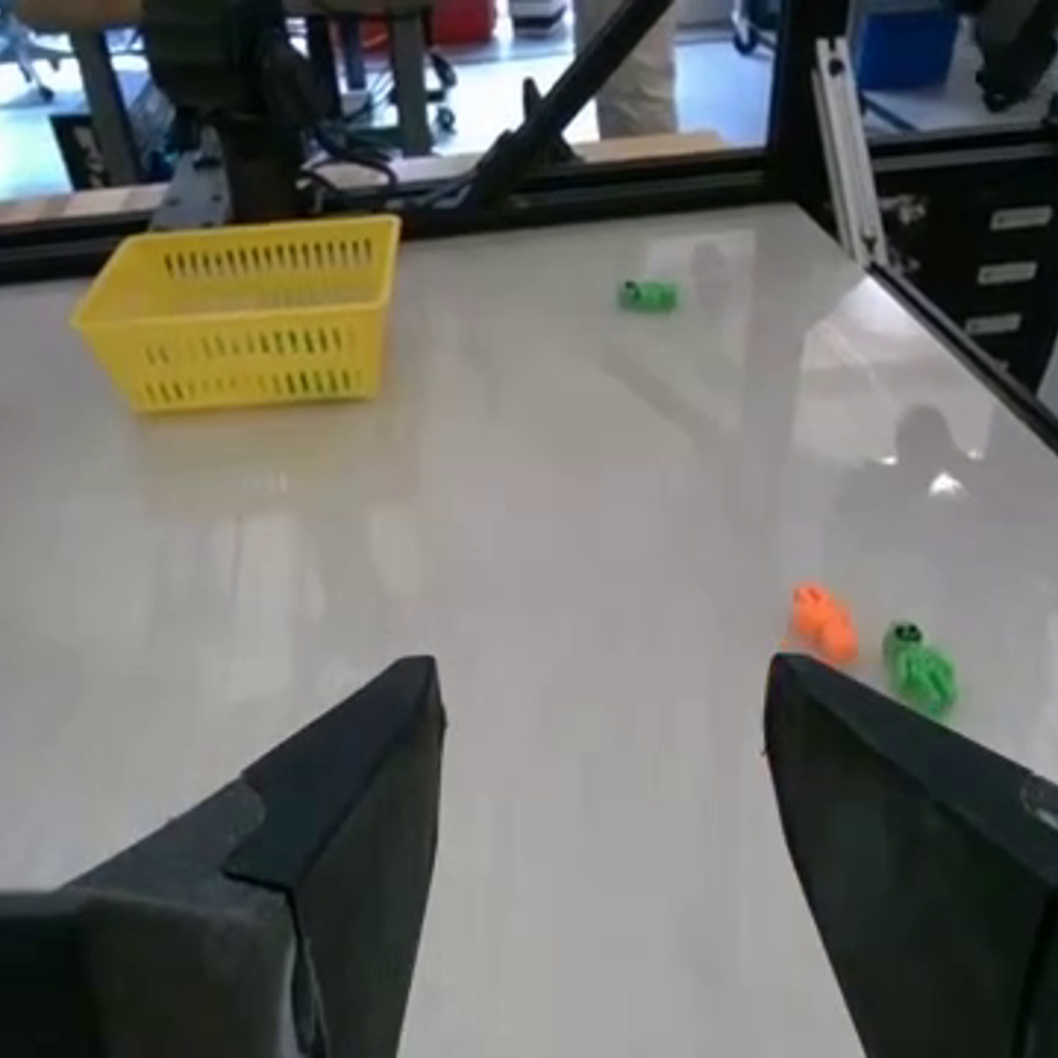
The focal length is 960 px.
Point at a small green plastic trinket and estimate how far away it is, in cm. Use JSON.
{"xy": [921, 674], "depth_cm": 30.4}
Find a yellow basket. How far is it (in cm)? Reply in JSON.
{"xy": [286, 277], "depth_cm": 53.4}
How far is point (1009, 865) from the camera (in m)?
0.061
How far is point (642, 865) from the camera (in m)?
0.268
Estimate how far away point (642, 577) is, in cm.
36.6
